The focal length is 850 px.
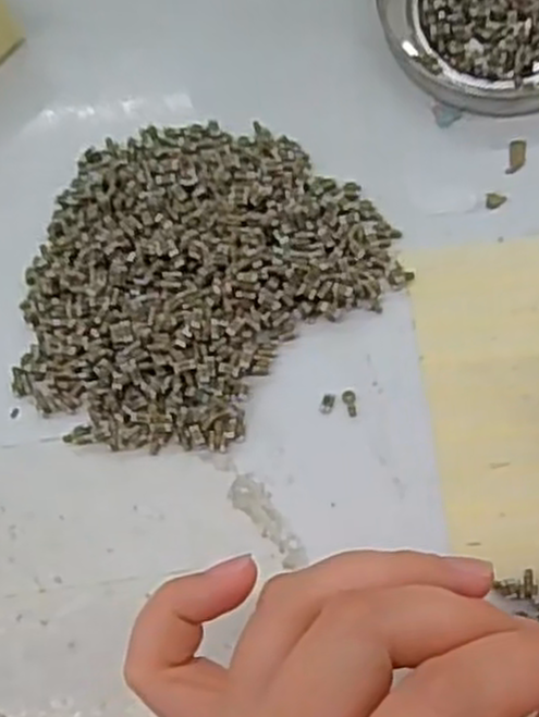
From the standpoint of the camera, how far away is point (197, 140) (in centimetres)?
29.4

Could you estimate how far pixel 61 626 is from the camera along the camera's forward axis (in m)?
0.245

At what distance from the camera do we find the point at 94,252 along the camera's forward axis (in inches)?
10.99

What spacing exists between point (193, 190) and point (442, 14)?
0.099 m

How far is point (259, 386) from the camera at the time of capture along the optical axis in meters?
0.261

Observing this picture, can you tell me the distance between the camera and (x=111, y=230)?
11.12 inches

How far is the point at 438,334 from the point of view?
26.0 cm

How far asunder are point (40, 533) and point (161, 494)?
38 mm

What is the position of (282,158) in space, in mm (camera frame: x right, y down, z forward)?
(6, -59, 287)

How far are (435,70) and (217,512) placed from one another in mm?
157

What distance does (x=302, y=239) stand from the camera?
0.888 feet

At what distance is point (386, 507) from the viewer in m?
0.242

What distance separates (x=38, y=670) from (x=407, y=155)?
19.4 centimetres

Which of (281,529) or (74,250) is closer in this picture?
(281,529)

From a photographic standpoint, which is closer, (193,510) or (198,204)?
(193,510)

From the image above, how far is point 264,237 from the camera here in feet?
0.893

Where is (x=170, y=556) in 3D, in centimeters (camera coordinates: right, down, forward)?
(-2.9, 5.9, 24.8)

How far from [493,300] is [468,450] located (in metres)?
0.048

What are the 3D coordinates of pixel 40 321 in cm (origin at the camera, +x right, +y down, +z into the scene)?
(-6.7, -0.8, 27.6)

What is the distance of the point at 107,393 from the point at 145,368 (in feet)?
0.045
